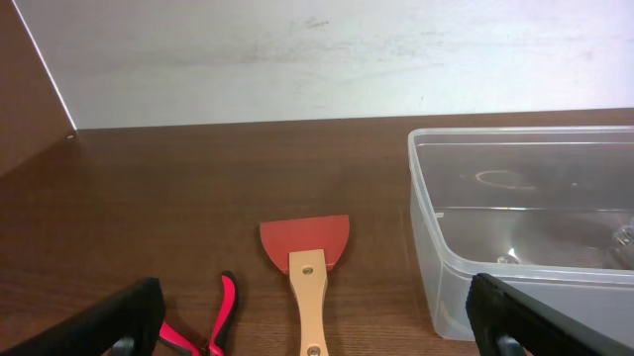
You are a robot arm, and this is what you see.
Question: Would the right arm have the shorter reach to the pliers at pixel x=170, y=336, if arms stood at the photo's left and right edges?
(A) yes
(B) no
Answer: (B)

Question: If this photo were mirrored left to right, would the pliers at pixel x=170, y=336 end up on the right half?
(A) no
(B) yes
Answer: (B)

